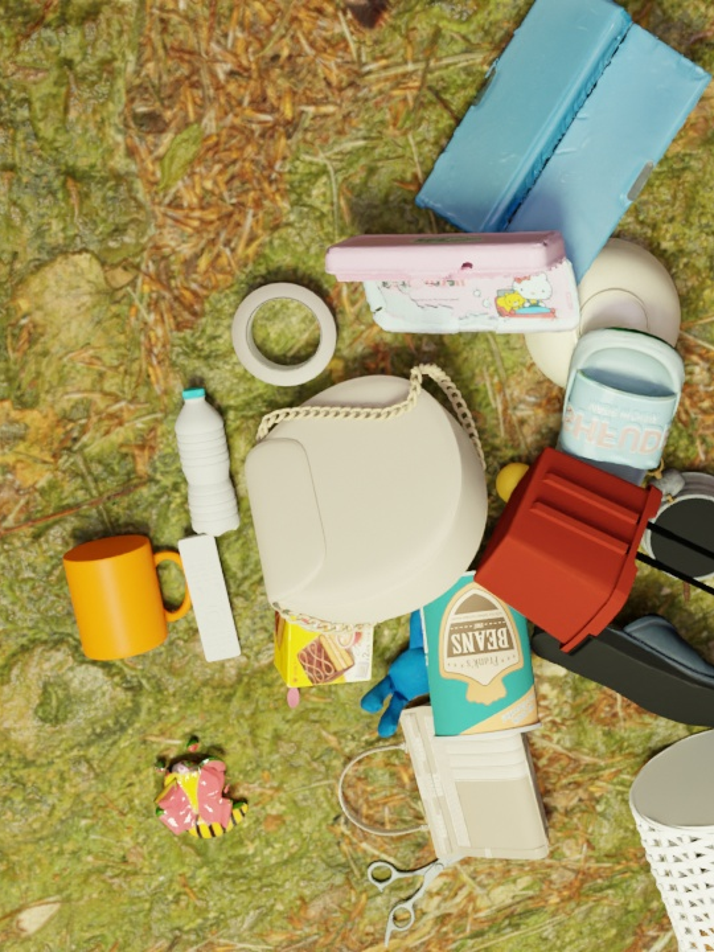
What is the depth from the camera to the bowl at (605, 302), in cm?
111.0
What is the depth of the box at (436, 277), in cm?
104.5
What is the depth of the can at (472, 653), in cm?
110.4
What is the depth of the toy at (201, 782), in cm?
120.9
